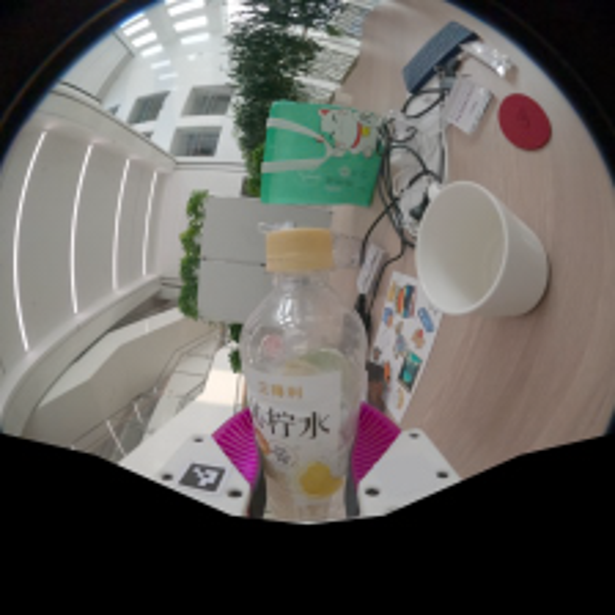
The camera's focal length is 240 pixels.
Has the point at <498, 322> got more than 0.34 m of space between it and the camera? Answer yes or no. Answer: no
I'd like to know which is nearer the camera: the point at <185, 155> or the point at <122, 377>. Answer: the point at <122, 377>
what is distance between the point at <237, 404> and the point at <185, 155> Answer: Roughly 8.55 m.
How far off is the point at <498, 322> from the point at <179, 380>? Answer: 6.00 m or so.
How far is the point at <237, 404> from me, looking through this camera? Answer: The camera is 4.03 m from the point at <237, 404>.
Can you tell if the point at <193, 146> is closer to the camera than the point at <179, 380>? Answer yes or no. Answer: no
